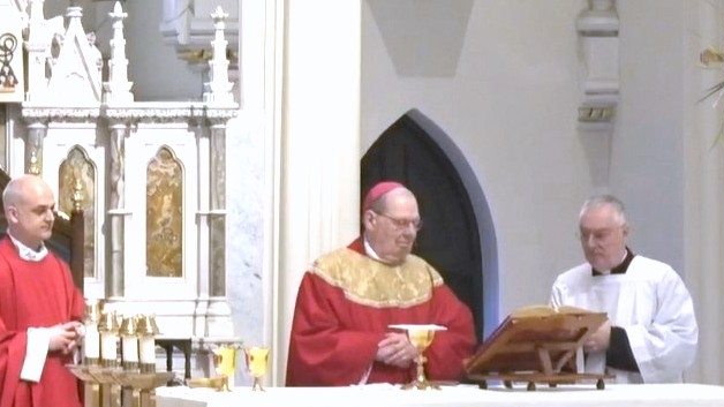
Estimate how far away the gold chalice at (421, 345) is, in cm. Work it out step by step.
Endpoints: (419, 324), (419, 389)
Actual span: about 23.8 cm
Apparent span = 389 - 324 = 65 px
Focal length: about 4050 px
Depth = focal length * actual span / apparent span = 4050 * 23.8 / 65 = 1482.9 cm
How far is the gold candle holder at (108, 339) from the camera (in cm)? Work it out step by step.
Endpoints: (108, 304), (110, 367)
Actual span: about 23.7 cm
Apparent span = sqrt((110 - 108)^2 + (367 - 304)^2) = 63 px
Depth = focal length * actual span / apparent span = 4050 * 23.7 / 63 = 1523.6 cm
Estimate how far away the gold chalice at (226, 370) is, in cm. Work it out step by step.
Endpoints: (224, 344), (229, 390)
Actual span: about 16.3 cm
Apparent span = sqrt((229 - 224)^2 + (390 - 344)^2) = 46 px
Depth = focal length * actual span / apparent span = 4050 * 16.3 / 46 = 1435.1 cm
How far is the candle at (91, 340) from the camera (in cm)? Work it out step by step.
Endpoints: (90, 321), (90, 364)
Actual span: about 16.4 cm
Apparent span = 364 - 321 = 43 px
Depth = focal length * actual span / apparent span = 4050 * 16.4 / 43 = 1544.7 cm
